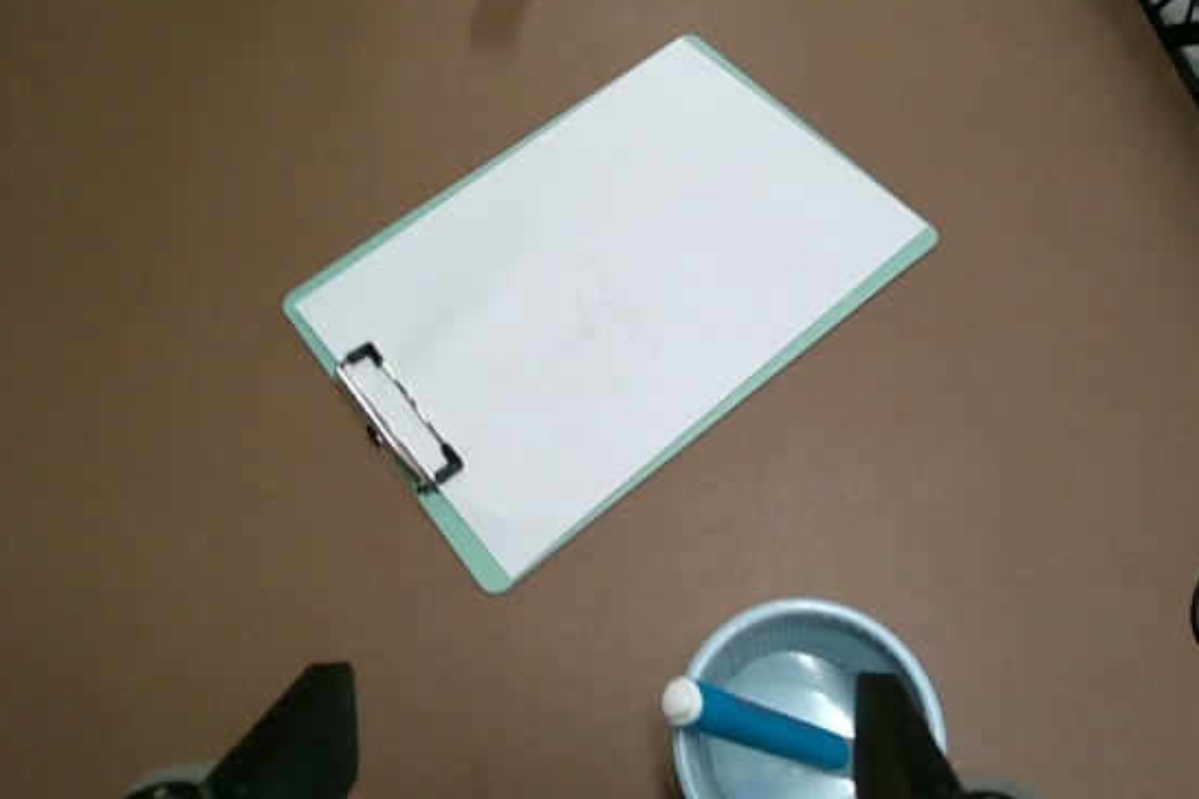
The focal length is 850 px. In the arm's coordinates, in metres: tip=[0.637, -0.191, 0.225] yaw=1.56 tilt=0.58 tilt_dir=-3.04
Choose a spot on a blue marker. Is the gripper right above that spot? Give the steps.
Blue marker: pixel (700, 707)
Where the gripper would land: (666, 734)
Gap right in the picture ≈ 0.012 m
Gap up in the picture ≈ 0.007 m
Picture right, in the arm's axes = (cos(yaw), sin(yaw)) = (cos(1.56), sin(1.56)) = (0.011, 1.000)
Picture up, in the arm's axes = (-sin(yaw), cos(yaw)) = (-1.000, 0.011)
Move = gap right × picture right + gap up × picture up = 0.012 × (0.011, 1.000) + 0.007 × (-1.000, 0.011) = (-0.007, 0.012) m
Target = tip + move = (0.637, -0.191) + (-0.007, 0.012) = (0.630, -0.179) m
Distance to move = √((-0.007)² + 0.012²) = 0.014 m
Lined up (within 0.02 m)? 0.014 < 0.02, so yes
